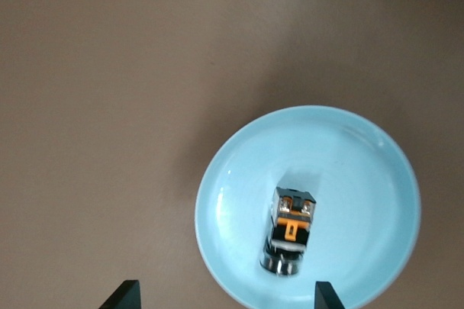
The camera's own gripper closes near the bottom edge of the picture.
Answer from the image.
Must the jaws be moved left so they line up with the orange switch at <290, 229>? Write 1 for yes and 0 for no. 0
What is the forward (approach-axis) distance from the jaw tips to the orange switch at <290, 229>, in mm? About 65 millimetres
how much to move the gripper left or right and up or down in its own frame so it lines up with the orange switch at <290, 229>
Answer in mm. 44 millimetres to the right, 24 millimetres up
